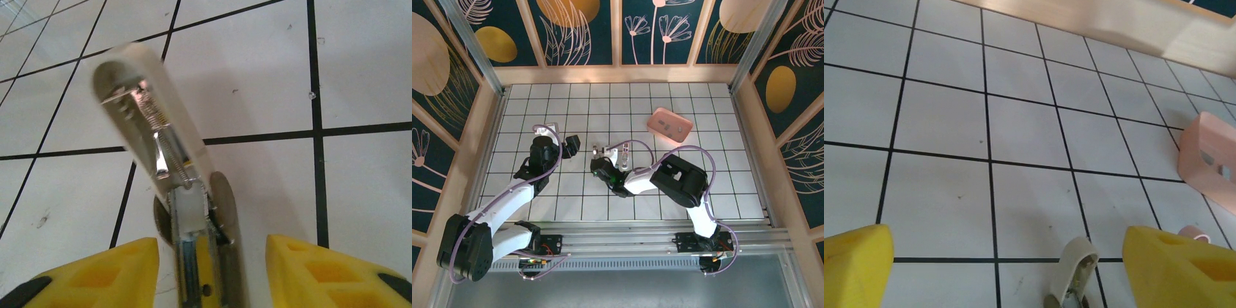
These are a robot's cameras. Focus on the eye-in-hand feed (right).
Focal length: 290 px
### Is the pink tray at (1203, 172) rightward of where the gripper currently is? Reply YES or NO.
YES.

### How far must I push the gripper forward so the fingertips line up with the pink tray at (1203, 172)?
237 millimeters.

